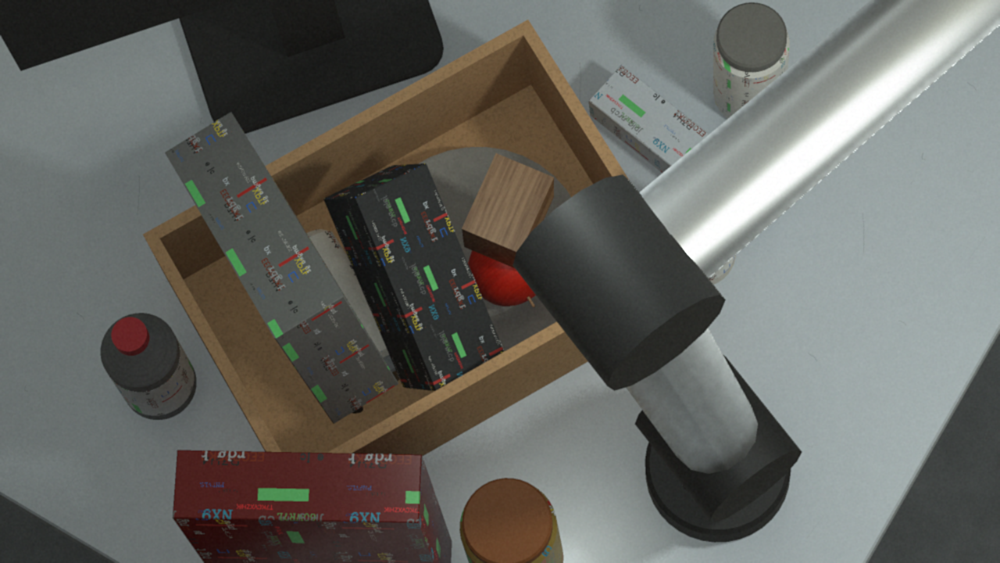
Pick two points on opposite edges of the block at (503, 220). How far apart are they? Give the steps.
Actual size ~ 8.7 cm
Edge pixels: (488, 256), (528, 167)
Size in pixels = sqrt((528 - 488)**2 + (256 - 167)**2) = 98 px
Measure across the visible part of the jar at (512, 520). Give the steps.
Actual size ~ 7.8 cm
Edge pixels: (460, 520), (556, 520)
Size in pixels = 556 - 460 = 96 px
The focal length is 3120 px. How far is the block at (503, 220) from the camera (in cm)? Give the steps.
Distance = focal length * actual size / size in pixels = 3120 * 8.7 / 98 = 277.0 cm
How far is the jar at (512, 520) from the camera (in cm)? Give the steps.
Distance = focal length * actual size / size in pixels = 3120 * 7.8 / 96 = 253.5 cm
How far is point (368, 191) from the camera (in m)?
2.581
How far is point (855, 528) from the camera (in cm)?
266.8
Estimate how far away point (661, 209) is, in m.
2.016
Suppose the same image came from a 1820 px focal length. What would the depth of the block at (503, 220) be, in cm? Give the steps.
Distance = focal length * actual size / size in pixels = 1820 * 8.7 / 98 = 161.6 cm
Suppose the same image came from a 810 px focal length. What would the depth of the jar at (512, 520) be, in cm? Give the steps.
Distance = focal length * actual size / size in pixels = 810 * 7.8 / 96 = 65.8 cm
